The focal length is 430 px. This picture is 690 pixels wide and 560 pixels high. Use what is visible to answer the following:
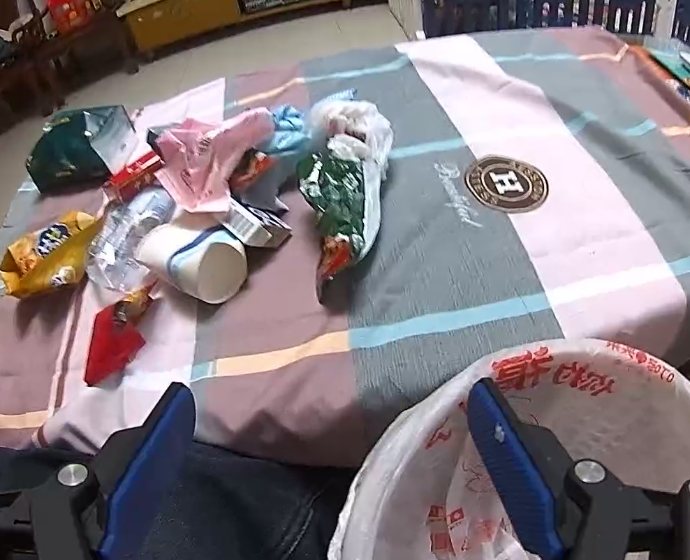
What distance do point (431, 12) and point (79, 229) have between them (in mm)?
1490

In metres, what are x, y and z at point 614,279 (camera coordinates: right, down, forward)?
(0.221, 0.000, 0.303)

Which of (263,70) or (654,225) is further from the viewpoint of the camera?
(263,70)

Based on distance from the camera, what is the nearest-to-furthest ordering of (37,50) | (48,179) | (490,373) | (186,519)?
(186,519) → (490,373) → (48,179) → (37,50)

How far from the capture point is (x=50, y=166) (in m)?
0.482

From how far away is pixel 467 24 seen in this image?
1.404m

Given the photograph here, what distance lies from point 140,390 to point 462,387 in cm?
23.6

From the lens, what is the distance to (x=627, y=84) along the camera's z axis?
1.553ft

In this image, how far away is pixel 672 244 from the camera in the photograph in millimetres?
310

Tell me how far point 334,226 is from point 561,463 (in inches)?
10.58

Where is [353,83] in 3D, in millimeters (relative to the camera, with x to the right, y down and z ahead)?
(12, -266, 540)

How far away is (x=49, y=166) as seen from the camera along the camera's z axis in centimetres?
48.2

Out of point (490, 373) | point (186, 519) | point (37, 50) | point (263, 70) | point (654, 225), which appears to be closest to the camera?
point (186, 519)

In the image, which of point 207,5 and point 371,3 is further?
point 371,3

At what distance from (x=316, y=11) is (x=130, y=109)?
3.866ft

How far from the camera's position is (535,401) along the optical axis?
29.9 centimetres

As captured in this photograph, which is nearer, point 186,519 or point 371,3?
point 186,519

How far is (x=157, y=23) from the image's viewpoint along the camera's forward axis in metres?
1.878

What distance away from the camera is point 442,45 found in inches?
23.32

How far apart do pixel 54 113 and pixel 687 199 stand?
2.845 metres

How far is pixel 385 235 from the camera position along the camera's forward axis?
0.366 metres

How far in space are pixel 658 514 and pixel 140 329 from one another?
0.366 m

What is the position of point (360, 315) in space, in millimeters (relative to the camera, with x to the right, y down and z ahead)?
(11, 26, 319)
